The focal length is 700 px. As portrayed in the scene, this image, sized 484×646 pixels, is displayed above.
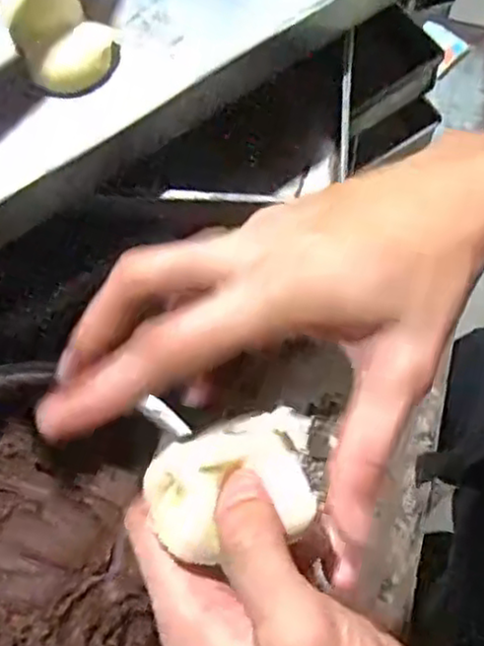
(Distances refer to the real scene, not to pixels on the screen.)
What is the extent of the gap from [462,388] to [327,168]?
26.5 cm

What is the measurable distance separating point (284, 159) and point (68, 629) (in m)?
0.399

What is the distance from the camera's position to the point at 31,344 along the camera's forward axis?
0.610 meters

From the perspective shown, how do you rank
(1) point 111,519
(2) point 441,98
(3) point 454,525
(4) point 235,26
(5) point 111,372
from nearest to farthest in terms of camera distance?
(5) point 111,372 → (4) point 235,26 → (1) point 111,519 → (3) point 454,525 → (2) point 441,98

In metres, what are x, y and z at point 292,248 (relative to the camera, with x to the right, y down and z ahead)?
(0.019, -0.029, 0.259)

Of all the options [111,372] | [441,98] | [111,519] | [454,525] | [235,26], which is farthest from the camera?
[441,98]

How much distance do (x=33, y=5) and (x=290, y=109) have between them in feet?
0.720

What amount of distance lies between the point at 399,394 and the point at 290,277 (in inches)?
2.35

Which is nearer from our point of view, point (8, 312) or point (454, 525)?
point (8, 312)

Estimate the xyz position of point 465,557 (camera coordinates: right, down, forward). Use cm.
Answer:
(21.3, 21.7, 68.3)

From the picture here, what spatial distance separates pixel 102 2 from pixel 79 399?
44.3cm

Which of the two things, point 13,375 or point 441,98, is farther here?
point 441,98

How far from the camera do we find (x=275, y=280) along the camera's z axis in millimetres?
252

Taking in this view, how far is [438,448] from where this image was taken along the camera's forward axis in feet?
2.255

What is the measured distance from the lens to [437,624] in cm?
68.1

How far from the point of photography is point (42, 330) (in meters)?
0.598

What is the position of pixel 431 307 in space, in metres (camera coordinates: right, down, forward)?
(0.071, -0.006, 0.258)

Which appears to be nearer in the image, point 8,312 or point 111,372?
point 111,372

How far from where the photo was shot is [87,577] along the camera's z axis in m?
0.613

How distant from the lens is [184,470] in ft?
0.882

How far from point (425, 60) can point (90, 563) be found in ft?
1.668

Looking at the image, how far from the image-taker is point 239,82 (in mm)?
511

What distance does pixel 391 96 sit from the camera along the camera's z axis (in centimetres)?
59.0
